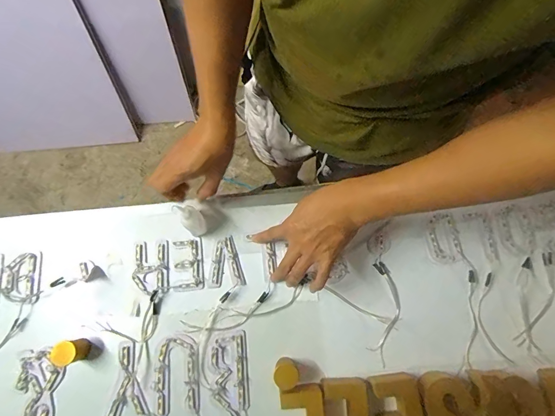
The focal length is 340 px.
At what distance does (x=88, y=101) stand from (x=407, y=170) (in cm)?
207.1

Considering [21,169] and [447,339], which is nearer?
[447,339]

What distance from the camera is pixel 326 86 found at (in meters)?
0.363

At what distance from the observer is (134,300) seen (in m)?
0.516

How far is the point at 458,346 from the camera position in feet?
1.627

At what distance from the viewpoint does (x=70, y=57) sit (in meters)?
1.763

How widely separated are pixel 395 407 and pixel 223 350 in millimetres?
254

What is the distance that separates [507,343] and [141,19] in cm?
149.8

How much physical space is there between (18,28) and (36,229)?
143.7 cm

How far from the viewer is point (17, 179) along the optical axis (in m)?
1.352

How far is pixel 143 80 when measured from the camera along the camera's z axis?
141.7 cm

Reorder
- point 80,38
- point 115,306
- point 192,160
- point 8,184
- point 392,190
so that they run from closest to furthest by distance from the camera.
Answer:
point 392,190 < point 192,160 < point 115,306 < point 8,184 < point 80,38

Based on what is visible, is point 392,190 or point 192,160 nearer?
point 392,190

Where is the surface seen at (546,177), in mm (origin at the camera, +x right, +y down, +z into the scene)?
(228, -26, 287)

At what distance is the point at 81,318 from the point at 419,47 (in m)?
0.551

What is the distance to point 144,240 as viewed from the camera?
54.3 cm

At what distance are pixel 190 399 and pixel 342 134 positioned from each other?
0.430 metres

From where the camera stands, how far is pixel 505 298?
511mm

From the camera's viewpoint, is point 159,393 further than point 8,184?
No

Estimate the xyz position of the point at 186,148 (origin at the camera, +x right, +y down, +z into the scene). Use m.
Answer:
(-0.123, -0.081, 0.457)

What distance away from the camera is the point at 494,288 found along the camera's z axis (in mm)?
513

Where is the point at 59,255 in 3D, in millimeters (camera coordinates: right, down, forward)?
(-344, 75, 534)

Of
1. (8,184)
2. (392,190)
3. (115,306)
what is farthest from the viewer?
(8,184)
